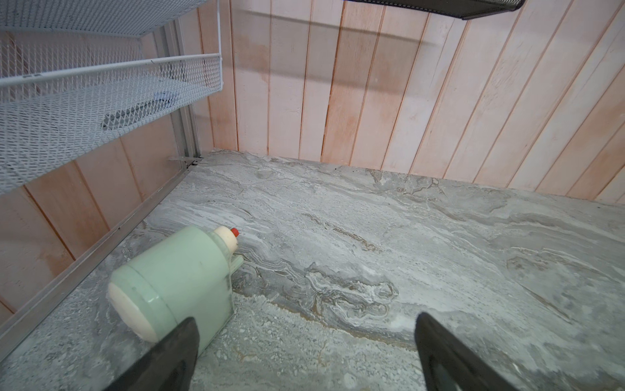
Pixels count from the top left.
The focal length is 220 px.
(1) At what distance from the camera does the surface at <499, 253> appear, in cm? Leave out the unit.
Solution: 31.8
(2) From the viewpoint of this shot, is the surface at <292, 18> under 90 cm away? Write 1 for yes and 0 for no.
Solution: 1
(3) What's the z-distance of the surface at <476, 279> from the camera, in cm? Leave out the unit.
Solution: 27.7
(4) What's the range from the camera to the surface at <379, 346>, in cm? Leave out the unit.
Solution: 20.2
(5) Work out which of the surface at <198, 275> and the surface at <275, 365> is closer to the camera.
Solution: surface at <198, 275>
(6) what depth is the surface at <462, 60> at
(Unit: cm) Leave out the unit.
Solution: 38.8
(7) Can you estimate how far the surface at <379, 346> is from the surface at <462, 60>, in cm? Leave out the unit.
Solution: 45.4
